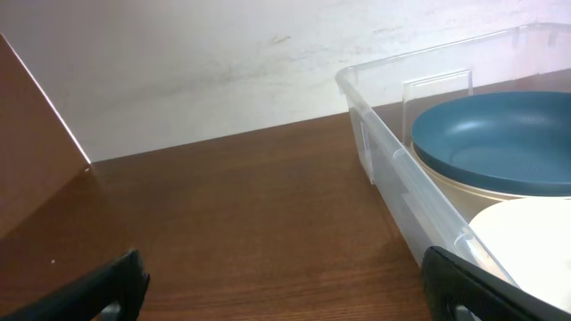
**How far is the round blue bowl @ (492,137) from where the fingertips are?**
The gap is 14.8 in.

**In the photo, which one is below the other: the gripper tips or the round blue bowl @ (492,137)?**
In the photo, the gripper tips are below the round blue bowl @ (492,137).

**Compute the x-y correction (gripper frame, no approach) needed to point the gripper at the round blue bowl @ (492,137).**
The gripper should go 10.2 in right and 2.4 in down.

